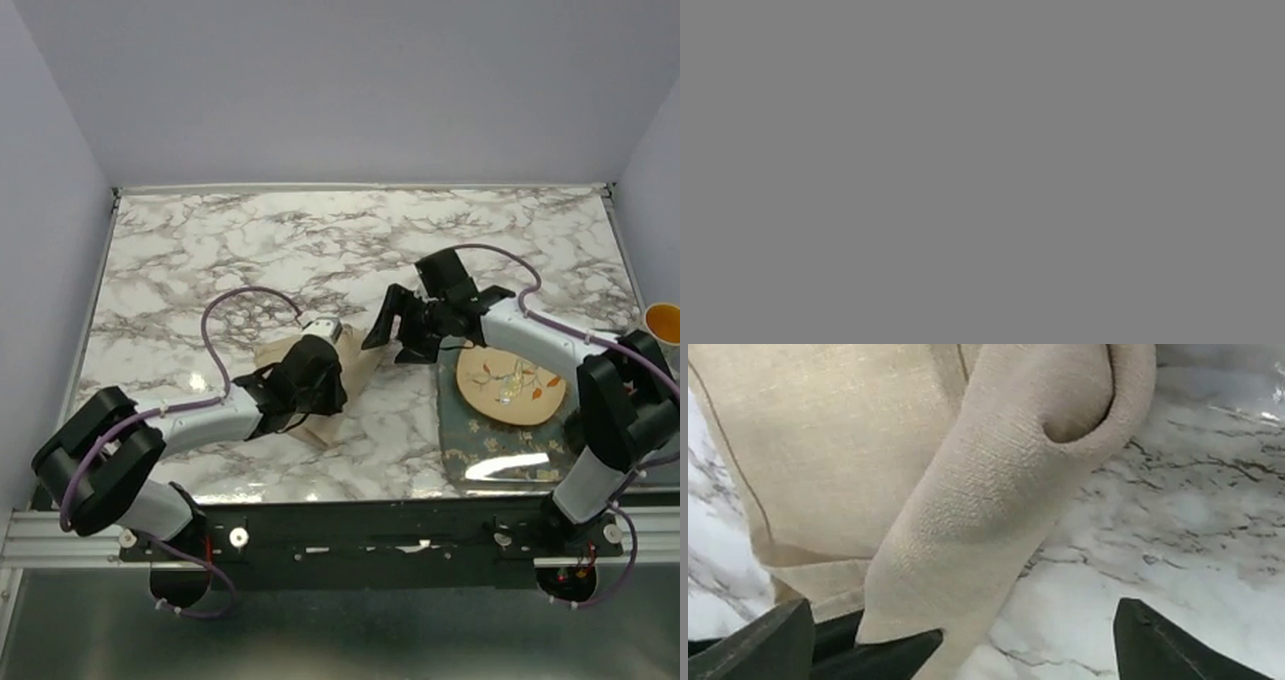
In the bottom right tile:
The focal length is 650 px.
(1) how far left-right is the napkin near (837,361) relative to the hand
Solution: left: 2 in
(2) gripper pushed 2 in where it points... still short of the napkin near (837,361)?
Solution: yes
